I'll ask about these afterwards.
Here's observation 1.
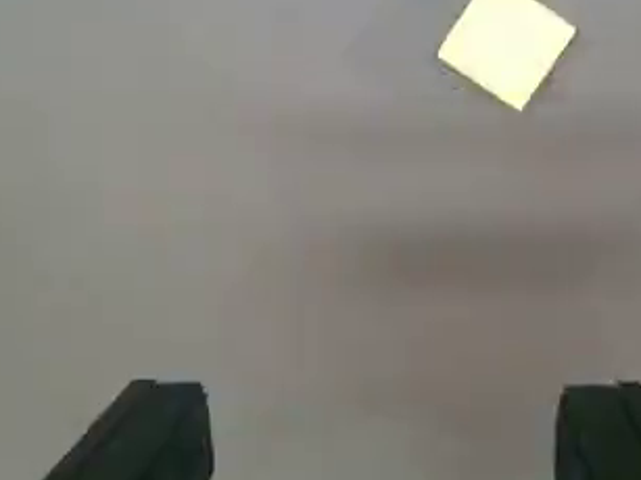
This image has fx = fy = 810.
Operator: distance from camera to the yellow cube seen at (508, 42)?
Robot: approximately 463 mm
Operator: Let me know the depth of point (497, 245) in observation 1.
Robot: approximately 562 mm
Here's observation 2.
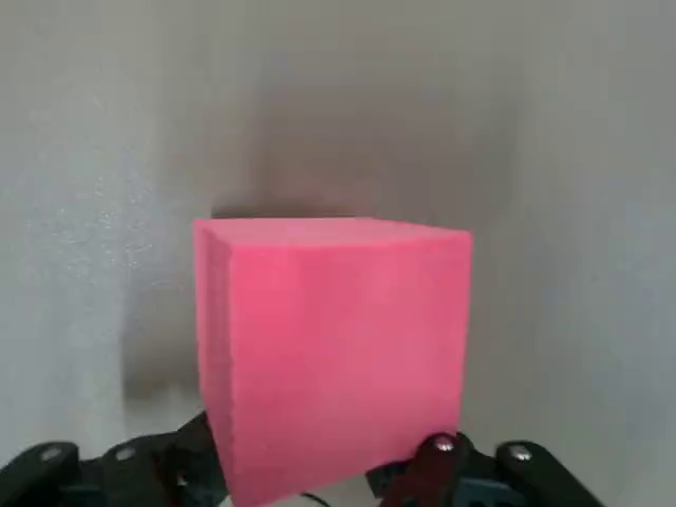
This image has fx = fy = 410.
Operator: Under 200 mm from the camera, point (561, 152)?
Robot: yes
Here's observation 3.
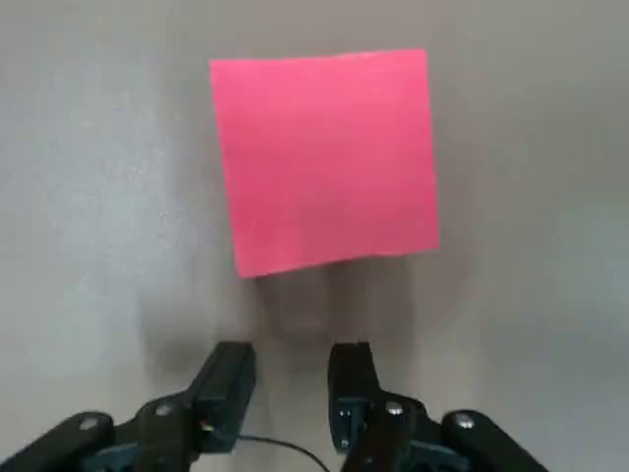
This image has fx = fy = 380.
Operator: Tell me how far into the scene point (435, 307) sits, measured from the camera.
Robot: approximately 183 mm
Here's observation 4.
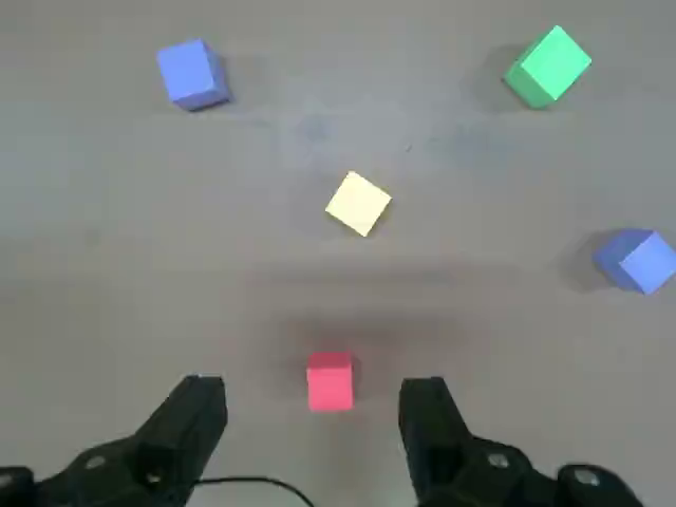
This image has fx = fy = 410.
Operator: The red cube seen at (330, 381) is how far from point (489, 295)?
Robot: approximately 258 mm
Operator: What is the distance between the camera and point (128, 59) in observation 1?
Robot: approximately 572 mm
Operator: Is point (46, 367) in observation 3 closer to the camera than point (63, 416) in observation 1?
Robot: yes
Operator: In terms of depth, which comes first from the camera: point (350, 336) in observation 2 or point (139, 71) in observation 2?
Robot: point (350, 336) in observation 2
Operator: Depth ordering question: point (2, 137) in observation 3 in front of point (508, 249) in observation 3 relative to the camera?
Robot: yes
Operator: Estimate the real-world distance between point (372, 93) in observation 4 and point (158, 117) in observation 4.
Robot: approximately 296 mm
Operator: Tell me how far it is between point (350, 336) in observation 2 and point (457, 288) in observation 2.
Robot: approximately 31 mm
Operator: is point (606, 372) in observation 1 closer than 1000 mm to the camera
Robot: yes
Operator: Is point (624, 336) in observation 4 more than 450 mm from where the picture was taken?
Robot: yes
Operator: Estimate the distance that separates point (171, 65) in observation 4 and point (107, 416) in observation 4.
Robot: approximately 528 mm
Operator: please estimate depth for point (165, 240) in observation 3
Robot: approximately 157 mm
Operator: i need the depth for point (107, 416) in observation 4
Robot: approximately 635 mm
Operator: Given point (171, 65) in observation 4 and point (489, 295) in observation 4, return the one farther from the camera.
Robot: point (489, 295) in observation 4
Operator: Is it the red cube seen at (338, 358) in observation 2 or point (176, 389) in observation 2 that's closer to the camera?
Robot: the red cube seen at (338, 358) in observation 2
